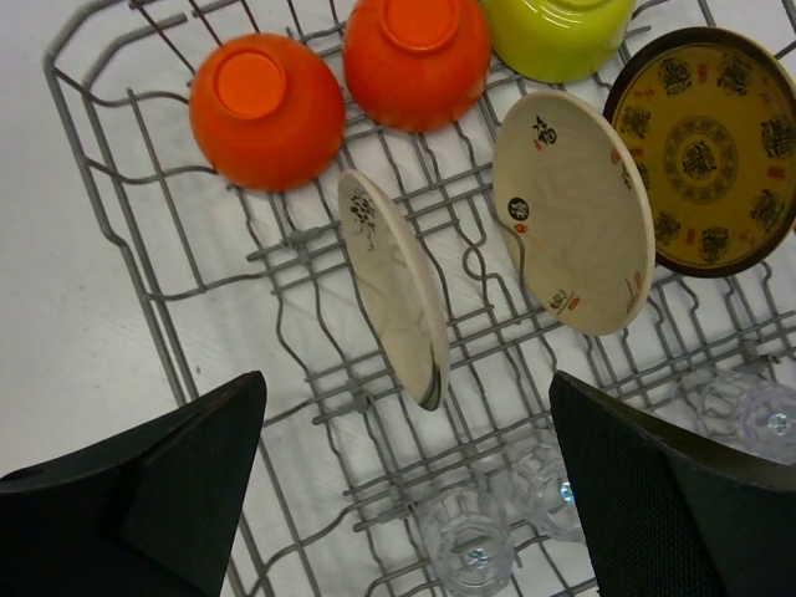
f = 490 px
[request] Based on this wrist cam shot, is the yellow-green bowl at <551, 40> left of where the TCP is now?
[reply] No
[request] After a 30 centimeters push forward along its pointing axis, is the end effector still shy of the dish rack at <241, 273>?
[reply] No
[request] Distance between end-effector fingertips and the orange bowl at <266, 108>, in cm? Number only.
[reply] 23.0
[request] Straight-line distance, gripper fingertips to the patterned plate at <700, 106>, in cm? Number only.
[reply] 25.9
[request] left or right to line up w/ the beige plate at <570, 198>?
[reply] right
[request] How much more must the gripper move forward for its fingers to be level with the beige plate at <570, 198>, in cm? Number only.
[reply] 16.1
[request] If the gripper were to line up with the dish rack at <241, 273>, would it shift left or right?
[reply] left
[request] Approach-axis distance from fingertips to the yellow-green bowl at <551, 40>, please. In cm, please. Number only.
[reply] 26.7
